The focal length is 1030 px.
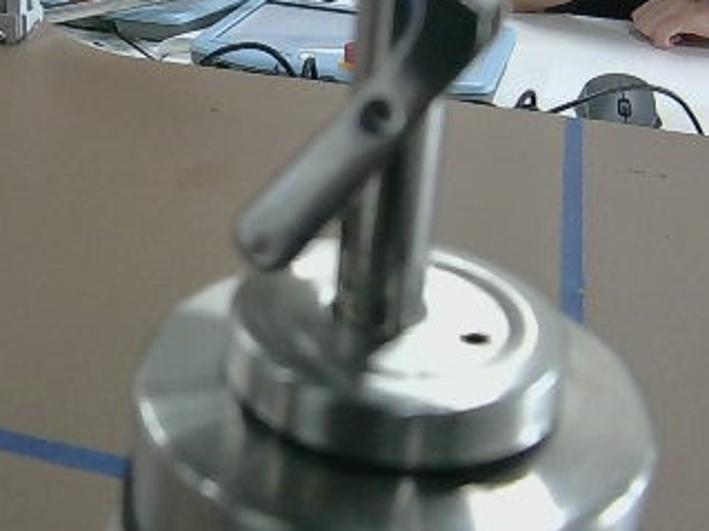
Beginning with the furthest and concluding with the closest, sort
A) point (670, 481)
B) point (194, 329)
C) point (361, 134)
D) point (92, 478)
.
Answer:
1. point (670, 481)
2. point (92, 478)
3. point (194, 329)
4. point (361, 134)

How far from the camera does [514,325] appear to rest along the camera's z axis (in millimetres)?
182

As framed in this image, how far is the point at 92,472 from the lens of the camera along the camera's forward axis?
33.2cm

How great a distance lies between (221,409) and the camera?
17.6 centimetres

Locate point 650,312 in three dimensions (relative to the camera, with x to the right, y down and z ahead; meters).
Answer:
(0.126, 0.019, 0.458)

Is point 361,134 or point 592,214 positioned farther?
point 592,214

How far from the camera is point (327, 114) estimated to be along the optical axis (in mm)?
634

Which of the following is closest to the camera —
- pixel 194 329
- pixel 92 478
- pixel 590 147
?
pixel 194 329

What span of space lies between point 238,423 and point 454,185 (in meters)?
0.40

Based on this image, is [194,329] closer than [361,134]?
No

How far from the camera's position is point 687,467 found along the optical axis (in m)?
0.37

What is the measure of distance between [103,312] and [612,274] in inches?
9.08

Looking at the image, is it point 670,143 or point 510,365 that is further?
point 670,143

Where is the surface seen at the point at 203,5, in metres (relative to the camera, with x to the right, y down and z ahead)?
(-0.163, -0.281, 1.082)

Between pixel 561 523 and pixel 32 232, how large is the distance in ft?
1.17

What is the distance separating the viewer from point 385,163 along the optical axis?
0.17 m

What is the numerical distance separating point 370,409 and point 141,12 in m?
0.96

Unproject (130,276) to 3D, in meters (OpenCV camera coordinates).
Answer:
(-0.097, 0.005, 0.439)

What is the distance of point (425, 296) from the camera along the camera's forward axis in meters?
0.18

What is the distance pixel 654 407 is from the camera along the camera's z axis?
39.7 cm

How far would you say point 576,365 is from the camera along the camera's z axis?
7.73 inches

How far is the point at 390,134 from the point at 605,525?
0.07m

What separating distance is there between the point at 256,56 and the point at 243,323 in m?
0.81
